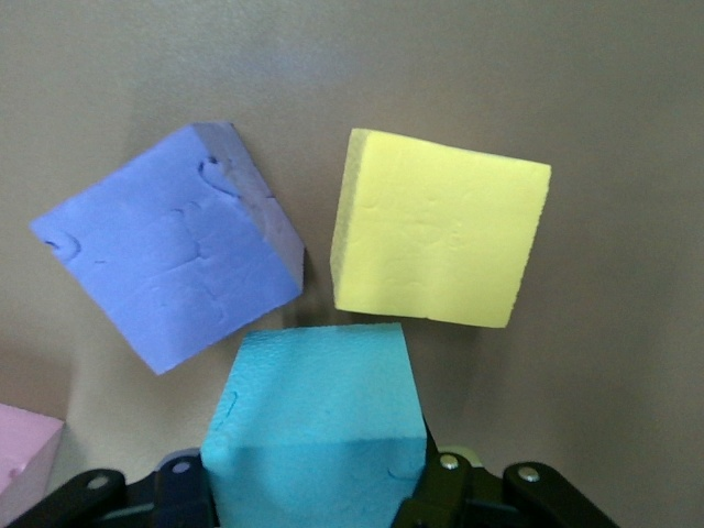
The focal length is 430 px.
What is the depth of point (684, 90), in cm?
18.8
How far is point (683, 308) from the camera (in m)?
0.222
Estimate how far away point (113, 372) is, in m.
0.205
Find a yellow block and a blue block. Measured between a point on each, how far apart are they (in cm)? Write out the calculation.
Yellow block: at (436, 226), depth ~ 13.7 cm
Blue block: at (182, 244), depth ~ 13.0 cm
Offset in the image plane ~ 8.0 cm
Depth offset = 13.7 - 13.0 = 0.7 cm
Straight-line distance = sqrt(offset in the image plane**2 + depth offset**2) = sqrt(8.0**2 + 0.7**2) = 8.0 cm
